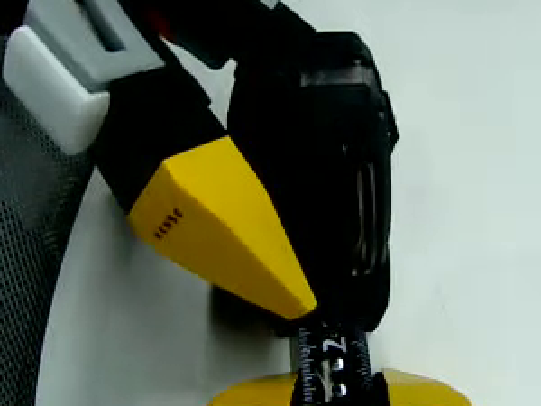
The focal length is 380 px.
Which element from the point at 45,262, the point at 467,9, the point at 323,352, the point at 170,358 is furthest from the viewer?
the point at 467,9

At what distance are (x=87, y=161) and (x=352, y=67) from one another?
0.629 ft

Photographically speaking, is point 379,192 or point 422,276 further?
point 422,276

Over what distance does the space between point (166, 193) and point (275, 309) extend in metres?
0.038

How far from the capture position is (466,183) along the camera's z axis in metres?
0.162

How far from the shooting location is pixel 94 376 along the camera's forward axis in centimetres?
13.7

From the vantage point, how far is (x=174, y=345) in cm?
14.1

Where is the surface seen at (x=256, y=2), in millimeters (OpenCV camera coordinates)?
(-8, -80, 139)

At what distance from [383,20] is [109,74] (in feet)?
0.840

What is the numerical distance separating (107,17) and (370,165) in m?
0.079

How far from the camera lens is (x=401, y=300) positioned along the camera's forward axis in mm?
135

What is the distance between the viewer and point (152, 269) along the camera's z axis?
0.165m

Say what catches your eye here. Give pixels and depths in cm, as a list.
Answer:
- case (318, 166): 9.5 cm

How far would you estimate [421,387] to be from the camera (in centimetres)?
8.9

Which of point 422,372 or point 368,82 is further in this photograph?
point 422,372

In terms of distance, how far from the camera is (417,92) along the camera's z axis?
0.208 m

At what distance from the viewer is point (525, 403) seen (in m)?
0.099

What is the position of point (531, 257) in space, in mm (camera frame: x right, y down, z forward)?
(108, 24, 133)
